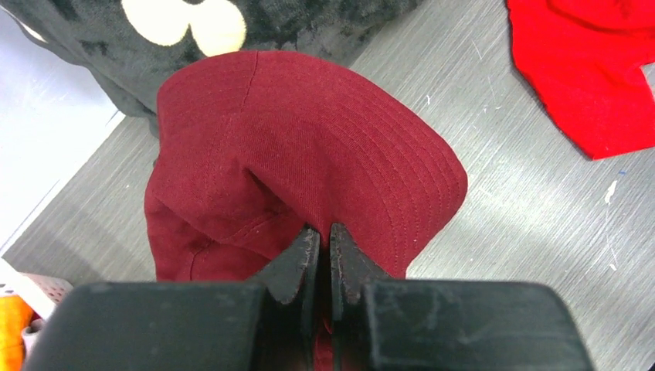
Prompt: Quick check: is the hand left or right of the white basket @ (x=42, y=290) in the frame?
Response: right

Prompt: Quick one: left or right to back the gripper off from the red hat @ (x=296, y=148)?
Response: right

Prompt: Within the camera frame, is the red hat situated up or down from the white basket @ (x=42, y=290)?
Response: up

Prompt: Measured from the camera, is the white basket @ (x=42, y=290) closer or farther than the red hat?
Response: farther

